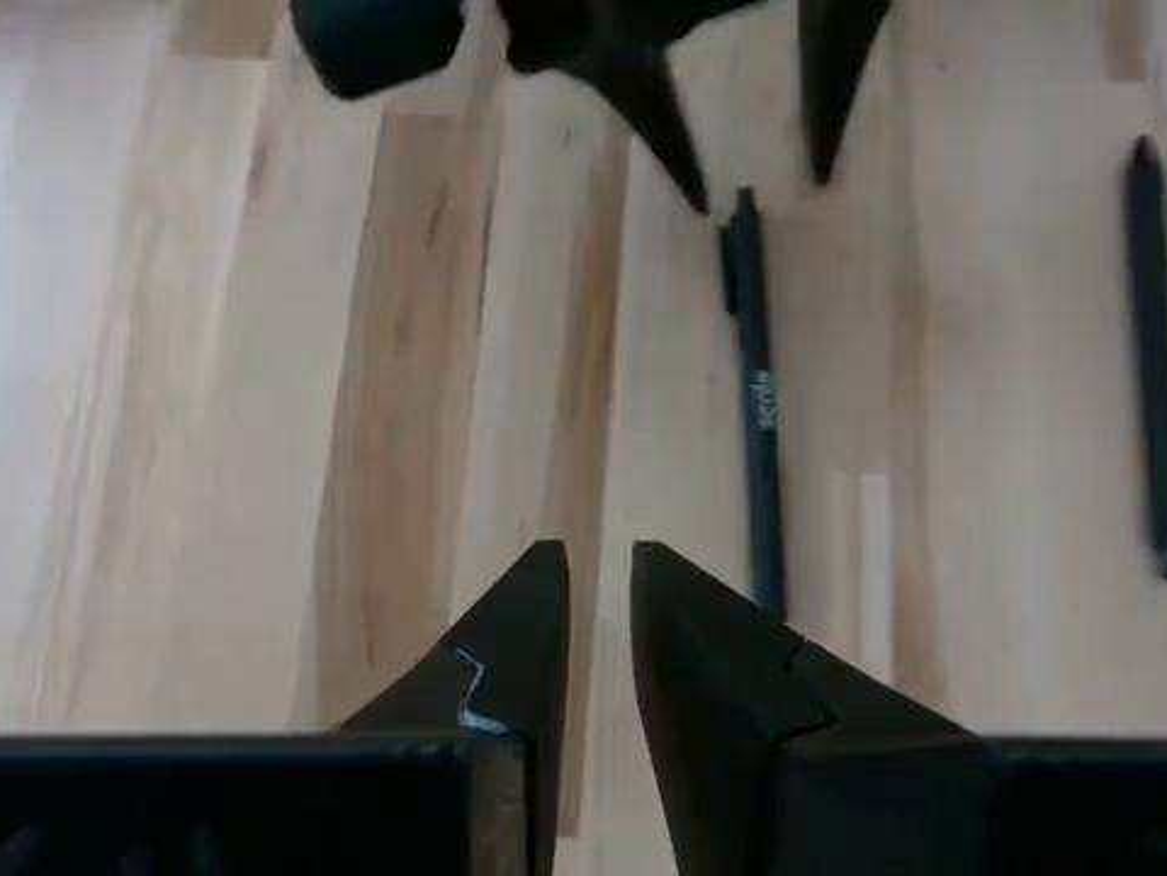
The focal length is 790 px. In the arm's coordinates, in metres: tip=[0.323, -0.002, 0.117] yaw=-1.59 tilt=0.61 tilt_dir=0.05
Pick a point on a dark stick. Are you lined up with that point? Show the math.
Dark stick: pixel (1148, 178)
Going straight down, the gripper lands at: (598, 620)
Gap right in the picture ≈ 0.184 m
Gap up in the picture ≈ 0.142 m
Picture right, in the arm's axes = (cos(yaw), sin(yaw)) = (cos(-1.59), sin(-1.59)) = (-0.019, -1.000)
Picture up, in the arm's axes = (-sin(yaw), cos(yaw)) = (1.000, -0.019)
Move = gap right × picture right + gap up × picture up = 0.184 × (-0.019, -1.000) + 0.142 × (1.000, -0.019) = (0.139, -0.187) m
Goal = tip + move = (0.323, -0.002) + (0.139, -0.187) = (0.462, -0.189) m
Distance to move = √(0.139² + (-0.187)²) = 0.233 m
Lined up (within 0.02 m)? 0.233 ≥ 0.02, so no
